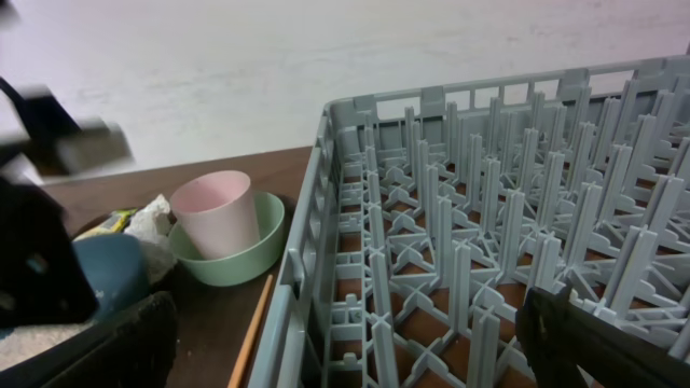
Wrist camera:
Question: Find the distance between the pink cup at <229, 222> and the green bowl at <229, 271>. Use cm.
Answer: About 4.5 centimeters, straight-line.

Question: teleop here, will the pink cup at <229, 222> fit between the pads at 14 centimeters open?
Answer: yes

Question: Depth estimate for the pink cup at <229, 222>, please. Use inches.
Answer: The depth is 12.2 inches.

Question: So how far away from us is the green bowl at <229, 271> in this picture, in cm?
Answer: That's 31.6 centimeters.

